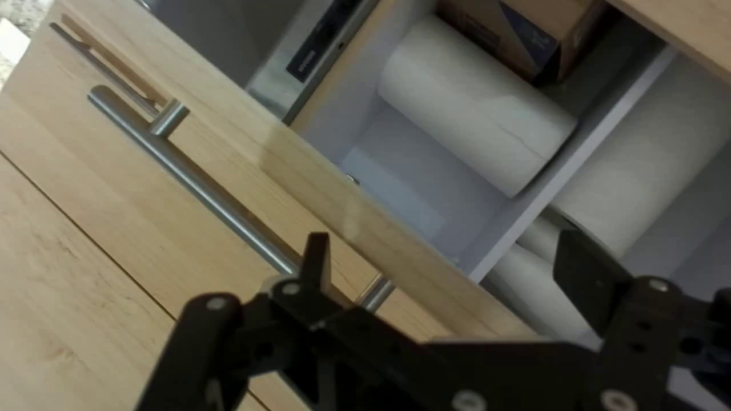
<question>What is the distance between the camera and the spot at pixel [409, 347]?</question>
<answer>about 3.4in</answer>
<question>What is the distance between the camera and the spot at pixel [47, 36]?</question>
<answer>about 22.1in</answer>
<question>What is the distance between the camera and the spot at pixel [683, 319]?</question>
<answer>about 4.1in</answer>
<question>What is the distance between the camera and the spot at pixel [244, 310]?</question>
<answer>about 4.4in</answer>
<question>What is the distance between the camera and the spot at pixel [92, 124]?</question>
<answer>about 21.8in</answer>
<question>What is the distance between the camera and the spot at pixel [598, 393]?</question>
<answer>about 2.8in</answer>
